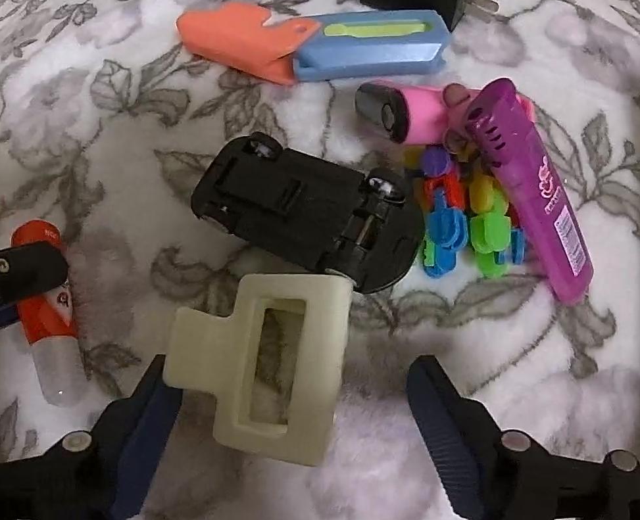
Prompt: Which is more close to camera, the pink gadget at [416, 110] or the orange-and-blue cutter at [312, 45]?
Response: That would be the pink gadget.

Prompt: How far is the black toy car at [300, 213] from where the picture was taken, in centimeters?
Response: About 11.8 cm.

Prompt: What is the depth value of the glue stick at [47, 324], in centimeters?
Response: I'd estimate 11.9 cm.

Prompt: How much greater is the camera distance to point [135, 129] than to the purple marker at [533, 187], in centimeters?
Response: Something like 6.9 cm.

